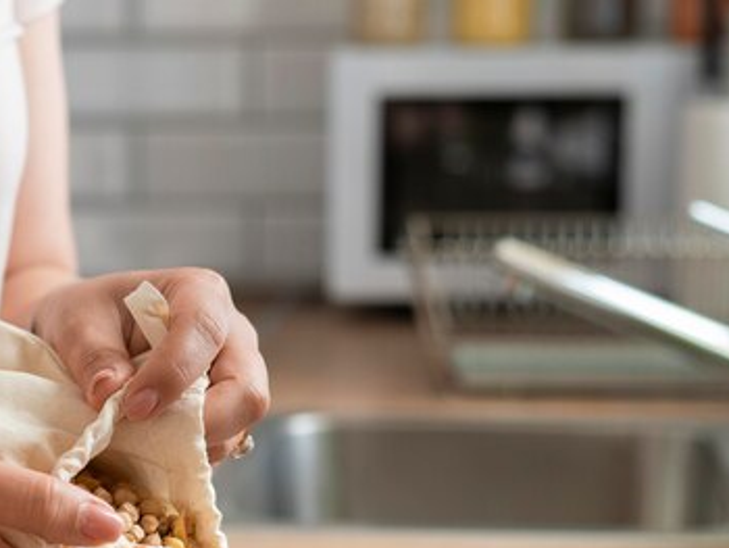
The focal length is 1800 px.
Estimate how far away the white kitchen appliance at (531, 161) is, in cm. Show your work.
Opposite edges: (324, 172), (676, 172)
Physical size ~ 36.8 cm
Apparent size = 676 - 324 = 352 px
Depth = focal length * physical size / apparent size = 1800 * 36.8 / 352 = 188.2 cm
